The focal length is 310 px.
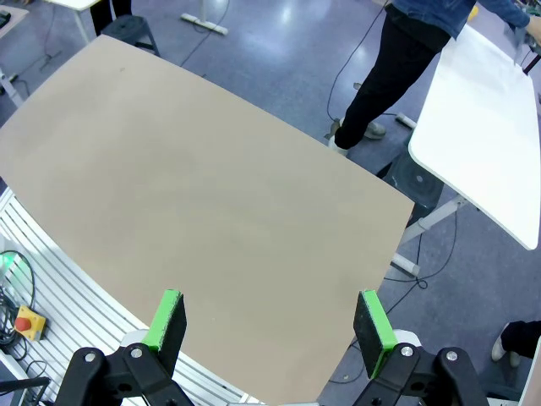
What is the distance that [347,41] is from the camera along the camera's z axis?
230.1 centimetres

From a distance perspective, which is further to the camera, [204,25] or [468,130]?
[204,25]

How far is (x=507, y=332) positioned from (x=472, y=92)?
1.435 meters

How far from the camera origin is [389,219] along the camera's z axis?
72.1 cm

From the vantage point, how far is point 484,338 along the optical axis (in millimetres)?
1486

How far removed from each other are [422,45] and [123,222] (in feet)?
3.727

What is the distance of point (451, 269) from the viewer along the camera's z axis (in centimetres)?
164.0

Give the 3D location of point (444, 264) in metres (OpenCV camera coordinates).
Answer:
(1.053, 0.328, 1.649)

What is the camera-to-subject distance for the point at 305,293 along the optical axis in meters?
0.633

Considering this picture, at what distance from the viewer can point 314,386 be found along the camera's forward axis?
1.842 ft

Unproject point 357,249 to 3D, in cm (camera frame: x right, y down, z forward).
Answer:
(19.8, 9.0, 68.2)

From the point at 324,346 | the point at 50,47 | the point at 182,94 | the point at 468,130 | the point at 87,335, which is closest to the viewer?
the point at 324,346

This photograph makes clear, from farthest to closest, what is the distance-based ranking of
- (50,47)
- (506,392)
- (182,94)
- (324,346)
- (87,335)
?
(50,47) > (506,392) > (182,94) > (87,335) > (324,346)

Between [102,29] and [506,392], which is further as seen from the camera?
[102,29]

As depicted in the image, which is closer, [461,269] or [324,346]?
[324,346]

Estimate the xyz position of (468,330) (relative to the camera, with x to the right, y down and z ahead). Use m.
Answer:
(1.206, 0.733, 1.502)

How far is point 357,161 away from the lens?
72.33 inches

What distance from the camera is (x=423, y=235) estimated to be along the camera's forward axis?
5.610 feet

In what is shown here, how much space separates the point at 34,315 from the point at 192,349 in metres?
0.470

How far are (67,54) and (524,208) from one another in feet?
10.566

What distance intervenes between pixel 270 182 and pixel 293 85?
5.051 ft

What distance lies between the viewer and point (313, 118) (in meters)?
1.917

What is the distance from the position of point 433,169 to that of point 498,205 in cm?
27.2
